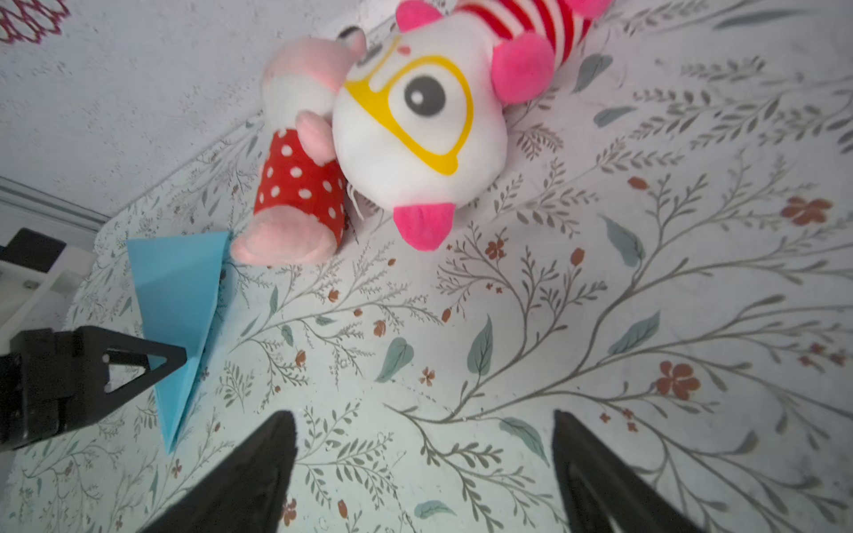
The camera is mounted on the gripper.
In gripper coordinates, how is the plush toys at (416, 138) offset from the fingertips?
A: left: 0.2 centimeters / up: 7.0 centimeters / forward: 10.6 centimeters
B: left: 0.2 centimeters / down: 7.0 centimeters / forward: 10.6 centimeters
A
